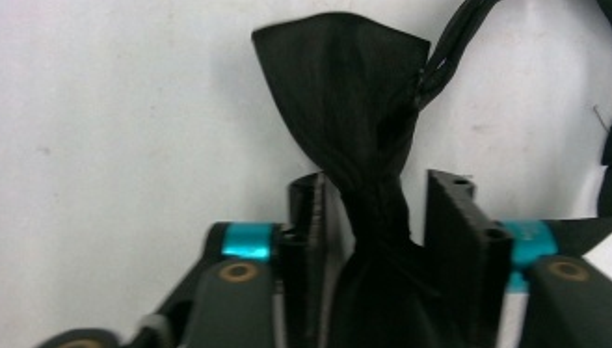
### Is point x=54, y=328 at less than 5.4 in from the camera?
yes

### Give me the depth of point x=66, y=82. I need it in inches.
approx. 4 in

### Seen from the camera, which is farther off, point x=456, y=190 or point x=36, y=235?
point x=36, y=235

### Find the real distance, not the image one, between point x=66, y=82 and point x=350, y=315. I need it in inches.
approx. 4 in

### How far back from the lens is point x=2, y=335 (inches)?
approx. 4 in

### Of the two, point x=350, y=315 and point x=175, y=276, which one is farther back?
point x=175, y=276

